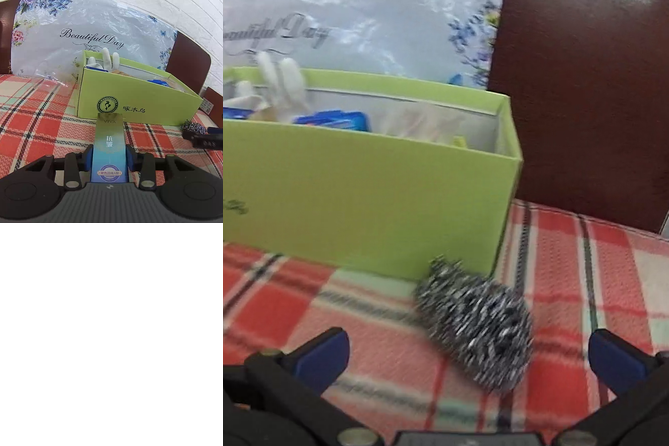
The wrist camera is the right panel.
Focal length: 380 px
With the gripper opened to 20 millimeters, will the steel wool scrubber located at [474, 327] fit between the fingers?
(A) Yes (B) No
(B)
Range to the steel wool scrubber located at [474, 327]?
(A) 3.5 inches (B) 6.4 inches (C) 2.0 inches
(B)
